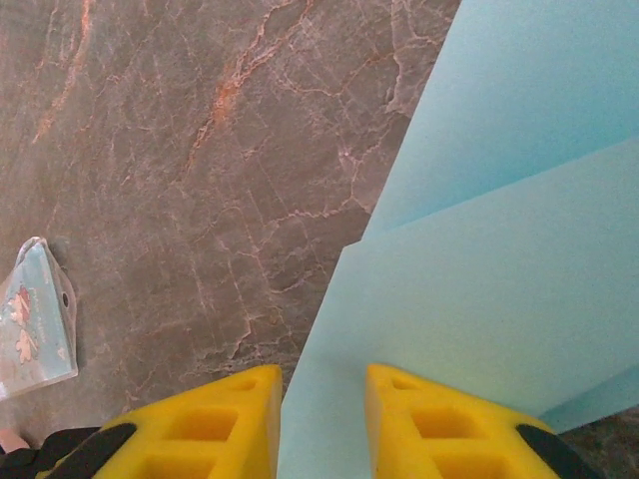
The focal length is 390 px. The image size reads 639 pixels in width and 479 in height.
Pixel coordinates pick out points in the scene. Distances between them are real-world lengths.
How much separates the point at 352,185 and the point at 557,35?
5.1 cm

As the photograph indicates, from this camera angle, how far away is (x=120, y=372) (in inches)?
7.57

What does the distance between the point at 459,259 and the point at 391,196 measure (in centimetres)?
2.2

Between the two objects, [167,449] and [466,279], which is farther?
[466,279]

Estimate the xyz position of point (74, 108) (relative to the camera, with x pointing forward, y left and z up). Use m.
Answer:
(0.198, 0.128, 0.066)

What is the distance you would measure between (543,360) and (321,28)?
0.093 metres

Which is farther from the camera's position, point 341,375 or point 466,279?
point 341,375

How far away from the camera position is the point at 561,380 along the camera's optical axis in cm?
7.2

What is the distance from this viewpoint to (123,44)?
163mm

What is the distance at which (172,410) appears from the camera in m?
0.069

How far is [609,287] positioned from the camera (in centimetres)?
6.6

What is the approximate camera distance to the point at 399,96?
90mm

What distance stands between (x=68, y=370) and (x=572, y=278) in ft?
0.857

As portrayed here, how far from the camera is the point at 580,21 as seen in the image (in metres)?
0.066

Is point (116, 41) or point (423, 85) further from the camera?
point (116, 41)

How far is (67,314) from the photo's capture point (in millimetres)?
223

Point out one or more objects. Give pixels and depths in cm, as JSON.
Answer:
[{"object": "grey marbled tabletop", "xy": [200, 149], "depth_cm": 13.7}, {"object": "small pale blue card", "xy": [35, 319], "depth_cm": 24.8}]

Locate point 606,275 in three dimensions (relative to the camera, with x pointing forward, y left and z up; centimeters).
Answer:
(6.6, -4.8, -0.7)
